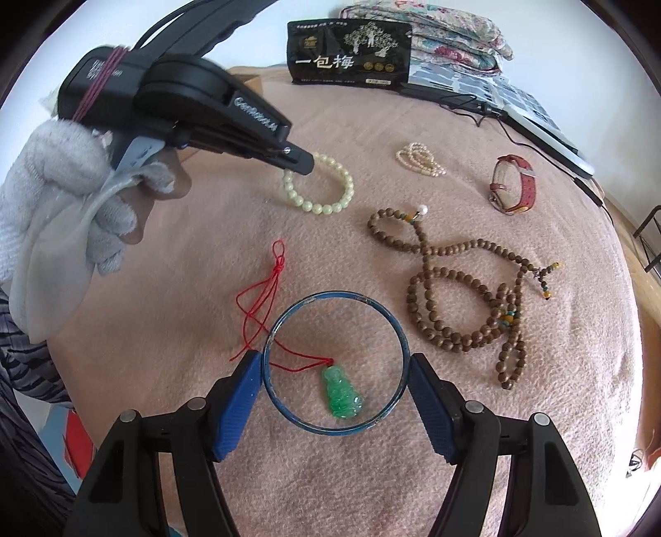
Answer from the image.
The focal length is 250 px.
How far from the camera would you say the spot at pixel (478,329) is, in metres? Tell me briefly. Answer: The depth of the spot at pixel (478,329) is 0.143 metres.
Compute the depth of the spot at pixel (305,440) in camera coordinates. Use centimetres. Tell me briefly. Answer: The spot at pixel (305,440) sits 11.5 centimetres from the camera.
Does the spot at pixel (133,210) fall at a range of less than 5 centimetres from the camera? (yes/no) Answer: No
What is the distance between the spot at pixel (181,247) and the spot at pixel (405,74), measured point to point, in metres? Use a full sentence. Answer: The straight-line distance between the spot at pixel (181,247) and the spot at pixel (405,74) is 0.467 metres.
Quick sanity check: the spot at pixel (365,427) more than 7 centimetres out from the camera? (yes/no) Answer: Yes
